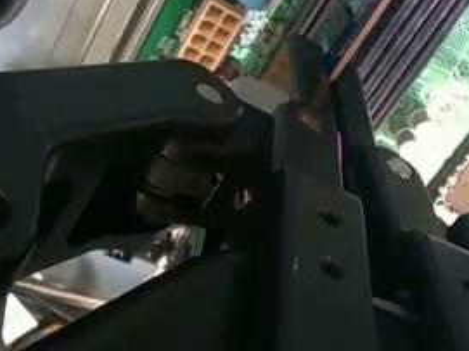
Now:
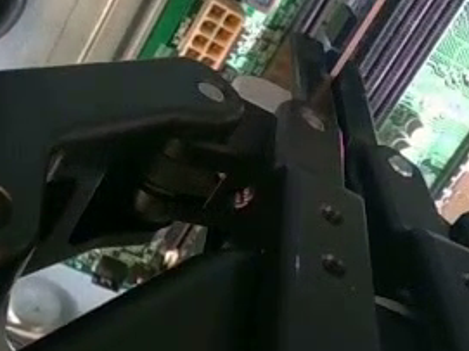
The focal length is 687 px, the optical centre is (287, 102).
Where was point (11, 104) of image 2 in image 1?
on the gripper
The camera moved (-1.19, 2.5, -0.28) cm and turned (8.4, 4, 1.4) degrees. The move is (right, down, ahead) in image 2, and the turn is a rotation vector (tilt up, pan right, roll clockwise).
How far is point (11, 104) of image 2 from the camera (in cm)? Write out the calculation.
Match in image 1: it moves with the camera, so can't triangulate
Depth by eye ≈ 8.4 cm
